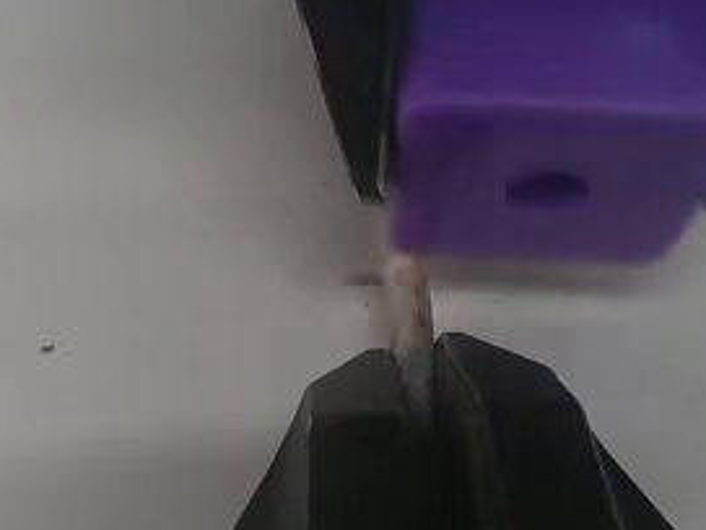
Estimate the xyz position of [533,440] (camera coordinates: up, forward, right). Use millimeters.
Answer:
(-13, 75, 13)

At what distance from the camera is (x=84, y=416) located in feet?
0.350

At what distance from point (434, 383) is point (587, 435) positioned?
0.066 ft

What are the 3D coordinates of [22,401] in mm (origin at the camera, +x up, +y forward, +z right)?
(-14, 108, -35)

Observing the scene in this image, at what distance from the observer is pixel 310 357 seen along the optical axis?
0.108 meters

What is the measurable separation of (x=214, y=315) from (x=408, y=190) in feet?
0.100

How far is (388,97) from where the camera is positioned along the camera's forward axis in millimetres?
84

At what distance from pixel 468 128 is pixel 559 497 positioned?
2.9 centimetres

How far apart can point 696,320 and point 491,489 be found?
4.9 cm

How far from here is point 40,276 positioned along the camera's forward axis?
11.3 cm

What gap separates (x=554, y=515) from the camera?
6.7 centimetres

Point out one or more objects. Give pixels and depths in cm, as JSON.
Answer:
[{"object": "purple block", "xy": [567, 87], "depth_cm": 7.9}]

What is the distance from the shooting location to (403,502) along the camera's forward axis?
0.069 m

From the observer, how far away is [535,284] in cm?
11.1

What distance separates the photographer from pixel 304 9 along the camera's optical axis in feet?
0.265
